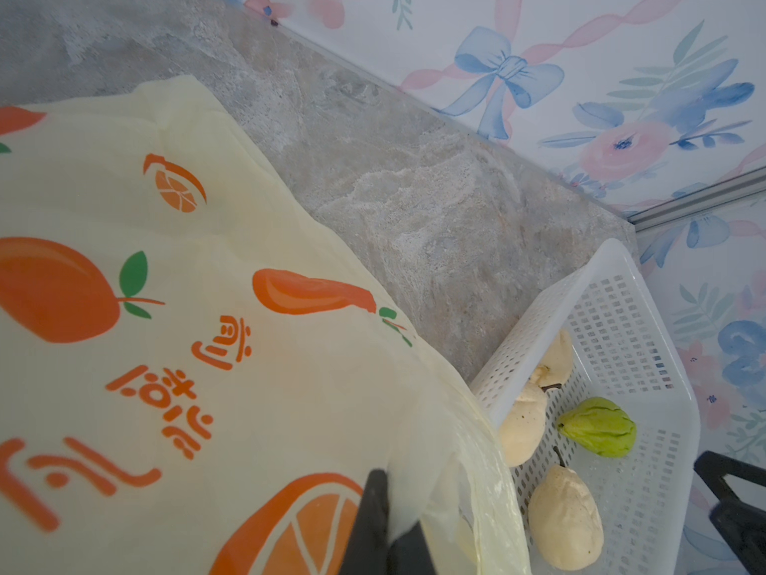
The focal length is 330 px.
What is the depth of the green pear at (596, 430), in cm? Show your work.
Physical size ≈ 6.3 cm
Edges: (586, 448), (613, 402)
Size in pixels = √((613 - 586)² + (448 - 402)²) = 53 px
Depth = focal length · physical size / size in pixels = 330 · 6.3 / 53 = 39.2 cm
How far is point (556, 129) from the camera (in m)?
0.47
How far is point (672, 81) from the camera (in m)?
0.40
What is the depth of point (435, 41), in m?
0.36
